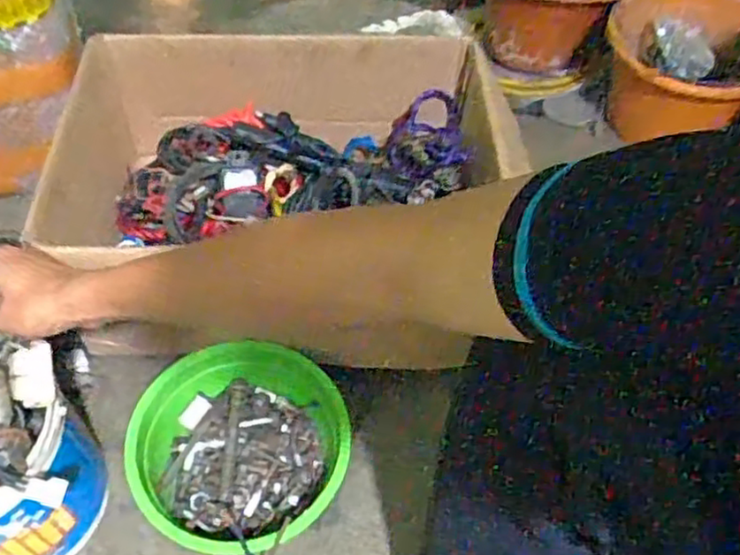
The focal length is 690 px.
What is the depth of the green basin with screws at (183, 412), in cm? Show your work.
Endpoints: (123, 449), (351, 449)
Actual size ≈ 24.5 cm
Size in pixels = 351 − 123 = 228 px
Distance = focal length × actual size ÷ size in pixels = 690 × 24.5 ÷ 228 = 74.1 cm
